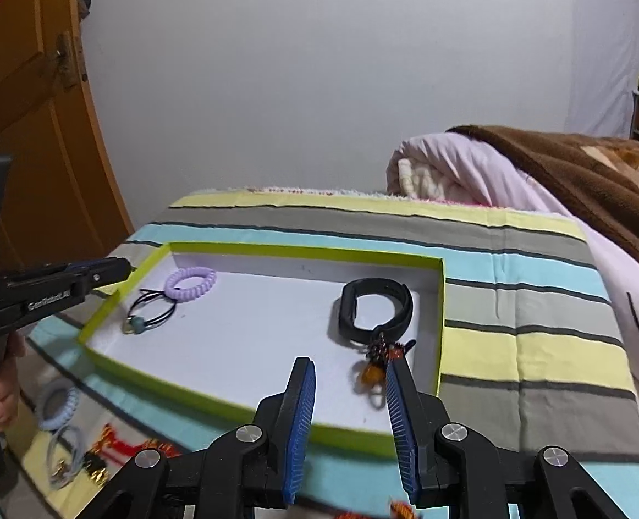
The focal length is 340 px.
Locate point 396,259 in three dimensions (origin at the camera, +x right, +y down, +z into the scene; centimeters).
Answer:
(6.2, -0.1, 26.7)

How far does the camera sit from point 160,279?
0.331 m

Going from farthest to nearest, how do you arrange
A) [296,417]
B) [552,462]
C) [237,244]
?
1. [237,244]
2. [296,417]
3. [552,462]

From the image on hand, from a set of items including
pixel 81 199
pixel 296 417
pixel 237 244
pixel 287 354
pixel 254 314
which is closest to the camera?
pixel 296 417

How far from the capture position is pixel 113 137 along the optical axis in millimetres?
1125

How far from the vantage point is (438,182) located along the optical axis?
603mm

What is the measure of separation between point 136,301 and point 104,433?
0.139 metres

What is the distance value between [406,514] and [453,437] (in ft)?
0.286

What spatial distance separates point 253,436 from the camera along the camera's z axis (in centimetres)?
7.5

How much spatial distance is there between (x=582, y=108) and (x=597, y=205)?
4.858ft

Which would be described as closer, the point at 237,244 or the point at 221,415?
the point at 221,415

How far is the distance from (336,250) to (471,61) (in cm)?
134.4

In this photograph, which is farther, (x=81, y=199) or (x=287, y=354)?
(x=81, y=199)

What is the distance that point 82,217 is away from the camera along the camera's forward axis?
3.119ft

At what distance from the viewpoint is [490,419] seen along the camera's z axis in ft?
0.549

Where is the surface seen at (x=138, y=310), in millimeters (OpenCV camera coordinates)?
(-178, 47, 293)

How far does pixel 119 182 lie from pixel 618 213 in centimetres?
159.9

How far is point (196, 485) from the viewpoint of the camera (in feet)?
0.203

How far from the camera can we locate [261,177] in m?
1.325

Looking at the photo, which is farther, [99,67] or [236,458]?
[99,67]

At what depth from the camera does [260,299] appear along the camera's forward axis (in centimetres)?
28.9

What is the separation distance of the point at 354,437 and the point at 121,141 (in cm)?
141.0

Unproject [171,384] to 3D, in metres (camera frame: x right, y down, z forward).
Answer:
(-0.093, 0.075, 0.184)
